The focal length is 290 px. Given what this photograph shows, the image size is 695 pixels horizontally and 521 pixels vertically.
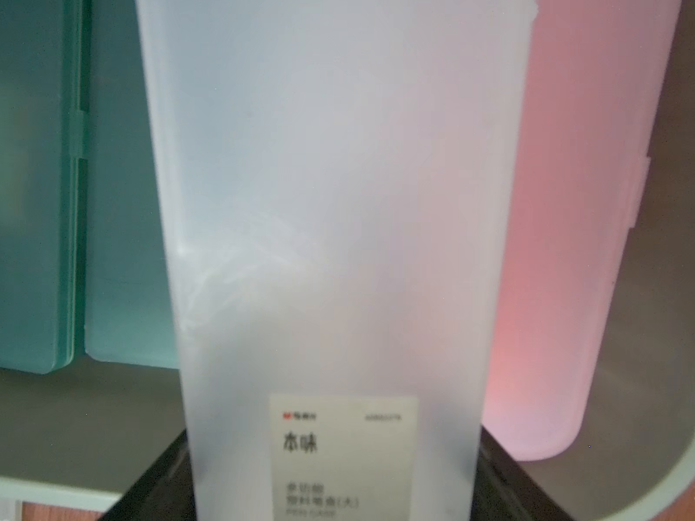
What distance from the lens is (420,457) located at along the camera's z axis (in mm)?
70

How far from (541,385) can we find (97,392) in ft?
0.672

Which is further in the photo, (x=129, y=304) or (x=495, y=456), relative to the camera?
(x=129, y=304)

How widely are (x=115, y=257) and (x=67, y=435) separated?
7.4 centimetres

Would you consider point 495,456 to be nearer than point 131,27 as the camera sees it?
Yes

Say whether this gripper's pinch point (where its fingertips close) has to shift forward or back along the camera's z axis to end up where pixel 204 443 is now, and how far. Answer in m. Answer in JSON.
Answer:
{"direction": "back", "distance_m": 0.027}

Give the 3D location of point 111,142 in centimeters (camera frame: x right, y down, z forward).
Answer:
(-10.4, -4.9, 12.4)

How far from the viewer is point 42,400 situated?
0.433 ft

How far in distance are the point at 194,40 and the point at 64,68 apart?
0.115 meters

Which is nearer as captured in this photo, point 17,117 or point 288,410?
point 288,410

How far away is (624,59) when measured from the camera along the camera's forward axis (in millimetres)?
113

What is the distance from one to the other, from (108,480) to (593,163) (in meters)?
0.221

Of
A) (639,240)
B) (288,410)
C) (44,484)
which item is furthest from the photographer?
(639,240)

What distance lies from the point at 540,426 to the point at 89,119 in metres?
0.233

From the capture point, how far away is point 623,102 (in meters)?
0.115

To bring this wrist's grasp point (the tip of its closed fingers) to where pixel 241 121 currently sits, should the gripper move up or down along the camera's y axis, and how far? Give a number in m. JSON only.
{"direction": "up", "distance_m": 0.076}

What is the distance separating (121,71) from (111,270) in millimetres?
81

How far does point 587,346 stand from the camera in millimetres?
128

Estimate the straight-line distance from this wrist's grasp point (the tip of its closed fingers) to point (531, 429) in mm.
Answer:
91

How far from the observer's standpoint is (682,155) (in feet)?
0.382

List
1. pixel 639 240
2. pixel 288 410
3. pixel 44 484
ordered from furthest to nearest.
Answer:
pixel 639 240 > pixel 44 484 > pixel 288 410

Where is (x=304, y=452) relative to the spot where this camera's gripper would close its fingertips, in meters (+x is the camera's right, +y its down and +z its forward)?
(-0.007, -0.007, -0.026)

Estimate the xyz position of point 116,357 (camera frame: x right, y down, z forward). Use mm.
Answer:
(-111, 43, 136)

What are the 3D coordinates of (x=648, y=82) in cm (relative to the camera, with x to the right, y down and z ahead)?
(11.5, -6.3, 11.5)

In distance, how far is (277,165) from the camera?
0.195 feet

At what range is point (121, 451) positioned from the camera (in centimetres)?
12.1

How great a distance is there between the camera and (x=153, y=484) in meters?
0.063
